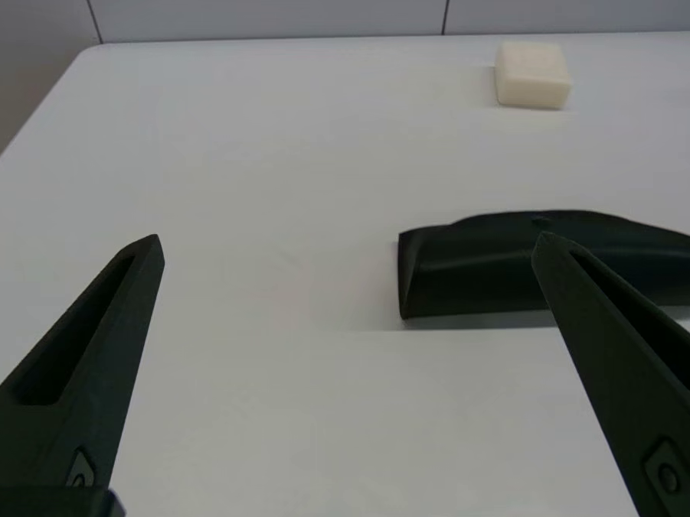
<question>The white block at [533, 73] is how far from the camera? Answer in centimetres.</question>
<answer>44.3 cm</answer>
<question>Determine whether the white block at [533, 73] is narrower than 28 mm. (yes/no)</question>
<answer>no</answer>
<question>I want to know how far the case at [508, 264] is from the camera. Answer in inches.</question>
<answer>10.7 in</answer>
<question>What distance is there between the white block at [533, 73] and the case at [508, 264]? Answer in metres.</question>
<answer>0.260 m</answer>
